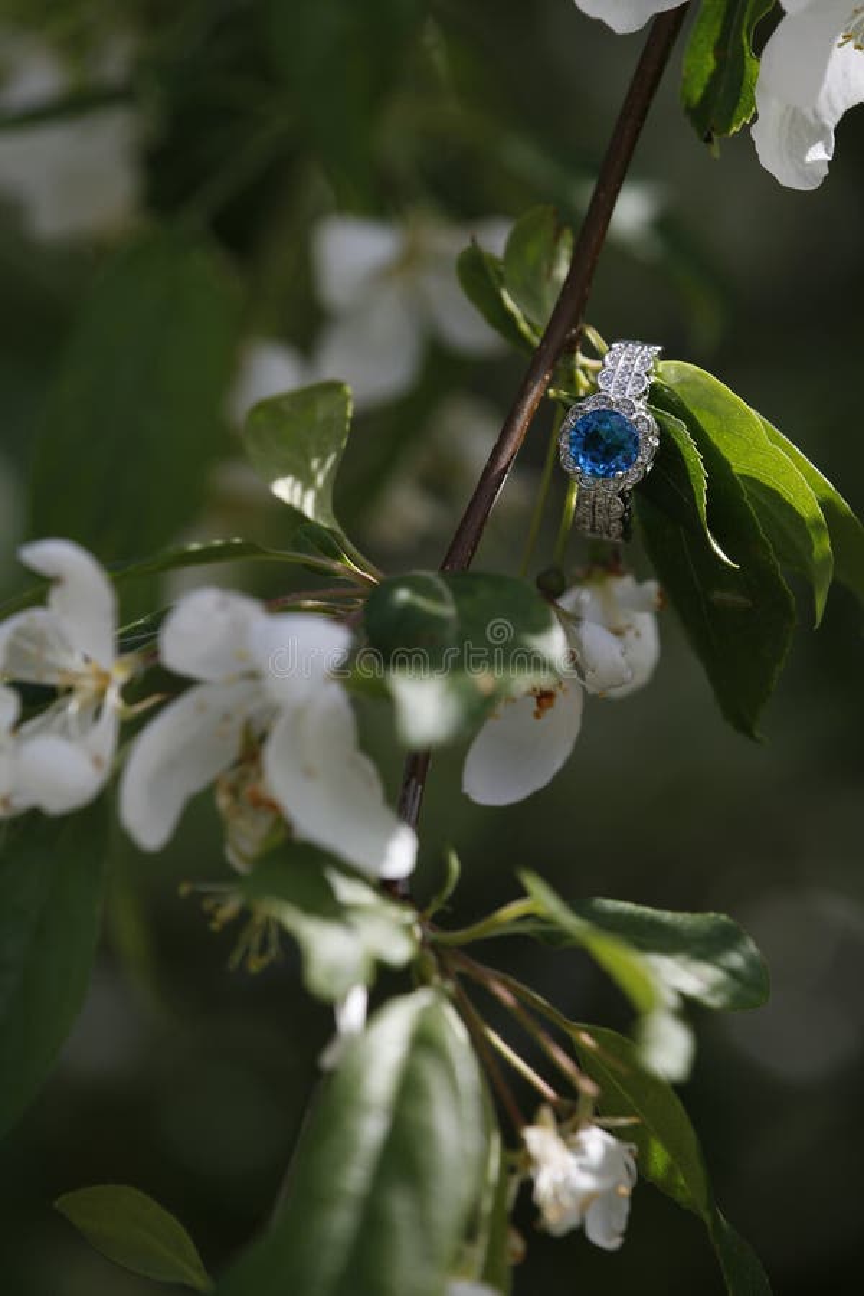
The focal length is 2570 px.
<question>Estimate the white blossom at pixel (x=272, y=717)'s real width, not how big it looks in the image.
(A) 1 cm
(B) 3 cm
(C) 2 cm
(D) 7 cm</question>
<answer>(B) 3 cm</answer>
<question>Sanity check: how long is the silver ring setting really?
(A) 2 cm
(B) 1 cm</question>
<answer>(A) 2 cm</answer>
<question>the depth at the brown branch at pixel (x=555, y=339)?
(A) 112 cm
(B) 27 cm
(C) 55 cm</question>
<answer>(B) 27 cm</answer>
